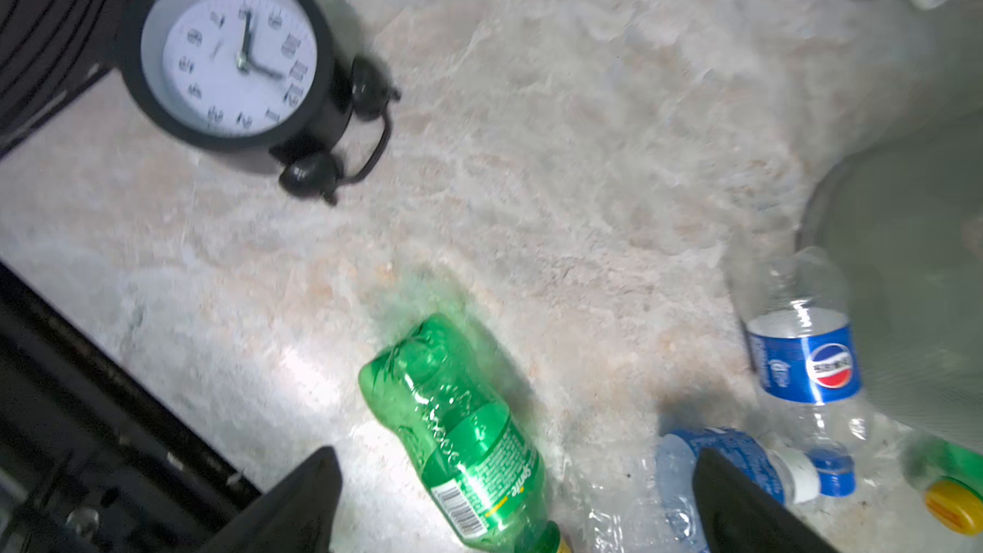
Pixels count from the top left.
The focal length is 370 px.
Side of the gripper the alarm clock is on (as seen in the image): left
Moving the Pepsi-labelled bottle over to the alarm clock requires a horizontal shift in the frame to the left.
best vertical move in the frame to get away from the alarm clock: down
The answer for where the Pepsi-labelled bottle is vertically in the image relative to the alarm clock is down.
